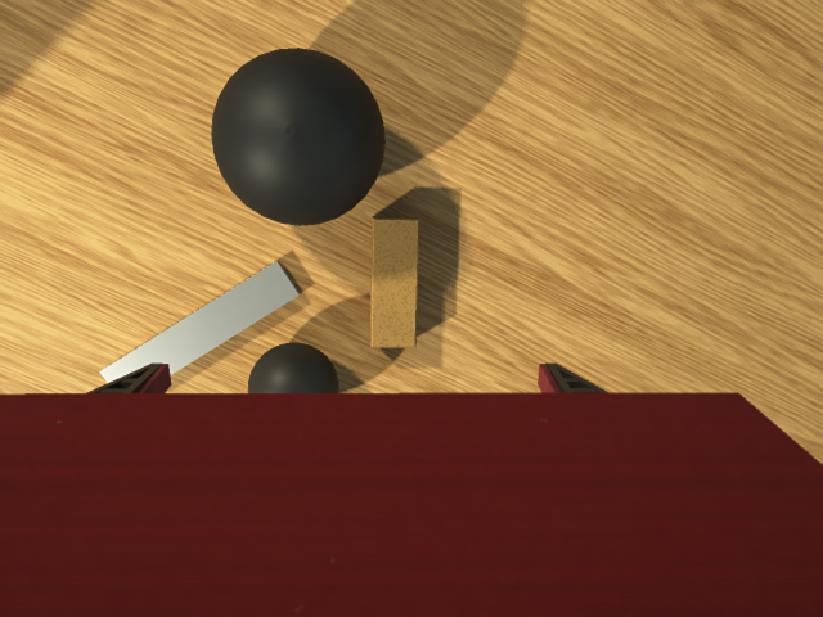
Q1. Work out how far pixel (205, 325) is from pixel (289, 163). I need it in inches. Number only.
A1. 4

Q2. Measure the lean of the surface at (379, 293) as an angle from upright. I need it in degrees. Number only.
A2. 88

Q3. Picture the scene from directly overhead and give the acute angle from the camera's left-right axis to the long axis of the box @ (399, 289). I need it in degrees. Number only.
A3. 88

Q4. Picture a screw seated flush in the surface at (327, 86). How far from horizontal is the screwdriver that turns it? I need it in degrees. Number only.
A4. 53

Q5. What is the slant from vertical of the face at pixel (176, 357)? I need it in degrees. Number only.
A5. 90

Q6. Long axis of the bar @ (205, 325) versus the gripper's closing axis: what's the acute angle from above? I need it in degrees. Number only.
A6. 32

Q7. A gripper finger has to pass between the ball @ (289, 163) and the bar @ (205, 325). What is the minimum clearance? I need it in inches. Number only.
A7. 1

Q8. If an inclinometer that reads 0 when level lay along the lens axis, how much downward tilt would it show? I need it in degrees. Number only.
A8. 78

